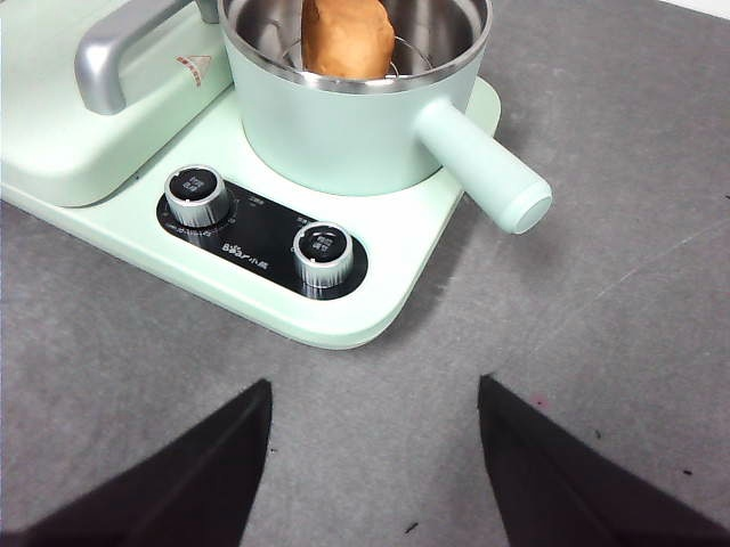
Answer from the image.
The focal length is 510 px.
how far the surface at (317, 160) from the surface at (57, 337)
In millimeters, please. 196 millimetres
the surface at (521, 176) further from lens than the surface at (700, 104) no
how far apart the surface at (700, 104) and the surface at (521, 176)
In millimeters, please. 351 millimetres
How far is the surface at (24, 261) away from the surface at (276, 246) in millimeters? 187 millimetres
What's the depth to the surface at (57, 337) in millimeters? 322 millimetres
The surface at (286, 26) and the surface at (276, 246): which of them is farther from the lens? the surface at (286, 26)
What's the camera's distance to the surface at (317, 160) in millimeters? 305 millimetres
